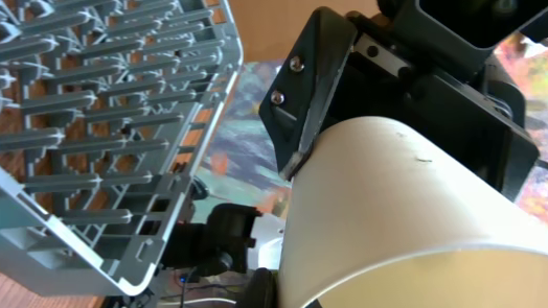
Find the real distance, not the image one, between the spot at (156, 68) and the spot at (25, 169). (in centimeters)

about 20.0 centimetres

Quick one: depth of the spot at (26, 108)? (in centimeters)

about 32.2 centimetres

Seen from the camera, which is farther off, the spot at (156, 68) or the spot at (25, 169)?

the spot at (156, 68)

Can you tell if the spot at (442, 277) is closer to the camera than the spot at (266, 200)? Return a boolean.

true

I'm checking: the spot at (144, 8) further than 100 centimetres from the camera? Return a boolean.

false

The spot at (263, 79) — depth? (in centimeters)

about 89.7 centimetres

